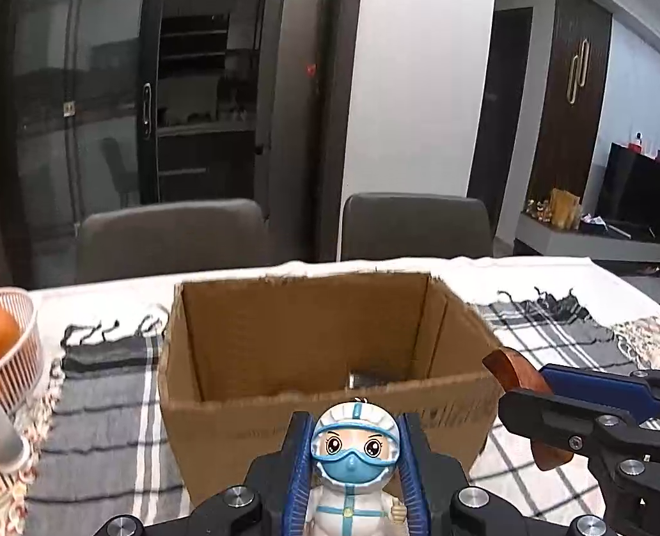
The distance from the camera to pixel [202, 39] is 2.88 m.
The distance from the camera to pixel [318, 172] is 1.59 m.
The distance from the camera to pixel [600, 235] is 2.52 m.
